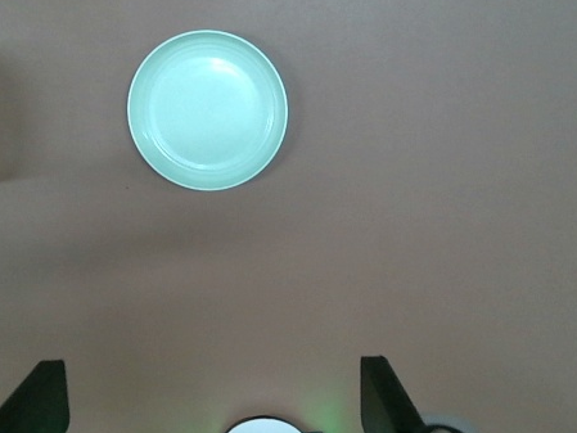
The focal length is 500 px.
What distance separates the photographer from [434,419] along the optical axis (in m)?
0.801

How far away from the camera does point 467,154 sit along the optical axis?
0.671 metres

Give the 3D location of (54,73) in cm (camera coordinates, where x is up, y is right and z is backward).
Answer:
(17.9, -29.5, -59.2)

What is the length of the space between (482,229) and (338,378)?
302 millimetres

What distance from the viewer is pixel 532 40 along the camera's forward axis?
0.631m

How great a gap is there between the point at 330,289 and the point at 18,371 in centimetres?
47.7

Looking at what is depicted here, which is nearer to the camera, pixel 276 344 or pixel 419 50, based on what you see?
pixel 419 50

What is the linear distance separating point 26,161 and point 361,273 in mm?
480

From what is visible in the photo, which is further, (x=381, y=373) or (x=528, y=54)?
(x=528, y=54)

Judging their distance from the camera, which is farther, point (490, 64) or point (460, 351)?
point (460, 351)

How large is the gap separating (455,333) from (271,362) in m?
0.273

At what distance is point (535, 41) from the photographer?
24.89 inches

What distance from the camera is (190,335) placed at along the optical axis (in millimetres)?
722

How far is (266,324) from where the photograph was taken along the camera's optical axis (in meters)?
0.726

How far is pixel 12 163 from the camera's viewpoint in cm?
62.2

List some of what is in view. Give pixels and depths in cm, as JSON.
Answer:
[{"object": "counter", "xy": [476, 194], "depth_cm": 69.0}]

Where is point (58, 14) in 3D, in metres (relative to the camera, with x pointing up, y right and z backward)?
(0.247, -0.282, -0.570)

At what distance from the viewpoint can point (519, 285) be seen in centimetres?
73.9
